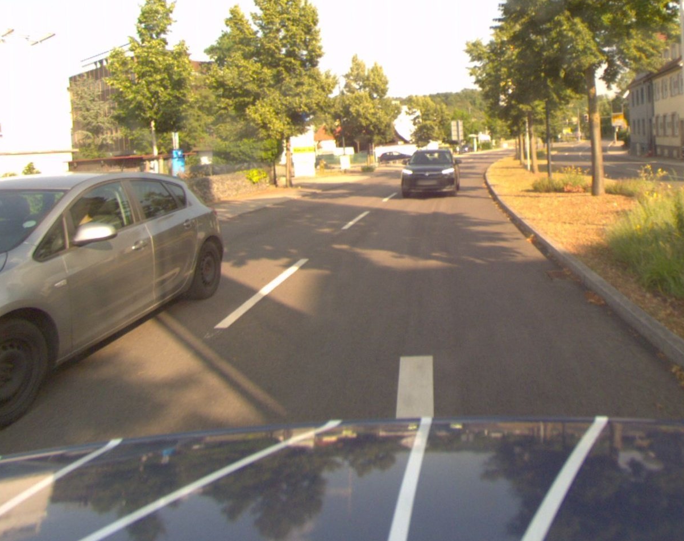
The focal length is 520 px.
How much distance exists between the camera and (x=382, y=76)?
122 feet

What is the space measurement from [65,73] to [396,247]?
69.9 meters

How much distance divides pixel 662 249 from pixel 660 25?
786 centimetres

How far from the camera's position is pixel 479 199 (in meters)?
16.4

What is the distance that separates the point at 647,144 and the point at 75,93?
2666 inches

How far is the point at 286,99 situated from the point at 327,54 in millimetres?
2795

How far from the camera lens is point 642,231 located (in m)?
7.32

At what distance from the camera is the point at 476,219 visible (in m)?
12.2

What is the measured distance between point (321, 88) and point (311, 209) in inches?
352

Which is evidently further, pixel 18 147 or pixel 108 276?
pixel 18 147

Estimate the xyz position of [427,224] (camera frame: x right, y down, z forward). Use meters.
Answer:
(1.96, -1.01, 11.70)

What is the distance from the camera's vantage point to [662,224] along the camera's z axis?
7.15 m

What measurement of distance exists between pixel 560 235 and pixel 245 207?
10.7 metres

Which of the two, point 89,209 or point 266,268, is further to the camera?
point 266,268

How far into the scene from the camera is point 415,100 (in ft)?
186

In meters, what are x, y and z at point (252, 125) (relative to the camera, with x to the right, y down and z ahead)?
(-3.49, -5.72, 20.61)

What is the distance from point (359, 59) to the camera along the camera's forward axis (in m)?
37.6

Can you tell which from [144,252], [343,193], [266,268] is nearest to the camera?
[144,252]

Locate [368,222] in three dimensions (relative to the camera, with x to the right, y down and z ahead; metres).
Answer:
(0.68, -1.16, 12.66)

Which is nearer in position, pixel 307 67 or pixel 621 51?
pixel 621 51

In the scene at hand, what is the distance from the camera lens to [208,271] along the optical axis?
6.24 metres

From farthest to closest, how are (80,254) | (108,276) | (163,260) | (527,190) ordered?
1. (527,190)
2. (163,260)
3. (108,276)
4. (80,254)

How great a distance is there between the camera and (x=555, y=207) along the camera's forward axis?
12296 mm
